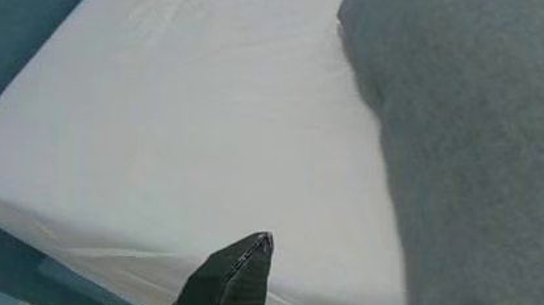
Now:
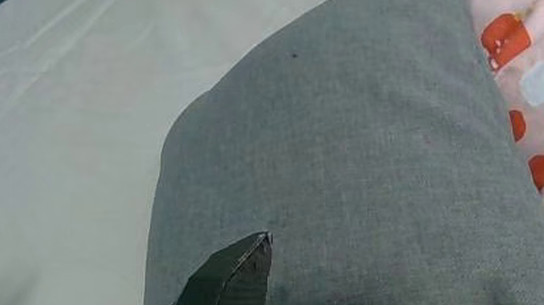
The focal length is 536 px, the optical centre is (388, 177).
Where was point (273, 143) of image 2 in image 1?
out of view
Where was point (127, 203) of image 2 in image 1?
[305, 80]
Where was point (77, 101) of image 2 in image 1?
[223, 16]
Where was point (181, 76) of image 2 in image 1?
out of view
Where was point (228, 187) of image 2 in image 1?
out of view
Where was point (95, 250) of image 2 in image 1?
[290, 119]
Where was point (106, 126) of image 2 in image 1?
[259, 29]
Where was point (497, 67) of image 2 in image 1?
out of view
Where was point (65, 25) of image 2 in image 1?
out of view
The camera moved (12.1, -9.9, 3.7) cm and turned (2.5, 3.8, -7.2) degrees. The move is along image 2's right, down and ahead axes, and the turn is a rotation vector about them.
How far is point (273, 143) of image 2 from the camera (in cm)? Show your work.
Same point in image 1: out of view, so can't triangulate
Depth by eye ≈ 25.3 cm
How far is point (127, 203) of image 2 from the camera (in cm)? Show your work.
Same point in image 1: (305, 80)
Lens distortion: small
With the camera's turn undone = (305, 80) rotated by (-2.5, -3.8, 7.2) degrees = (280, 91)
Shift in x = 280 − 127 = 153 px
Pixels from centre = 280 − 388 = -108 px
Depth = (focal length × move right − pixels from centre × move ahead) ÷ shift = (536 × 12.1 − (-108) × 3.7) ÷ 153 = (6485.6 − (-399.6)) ÷ 153 = 6885.2 ÷ 153 = 45.0 cm
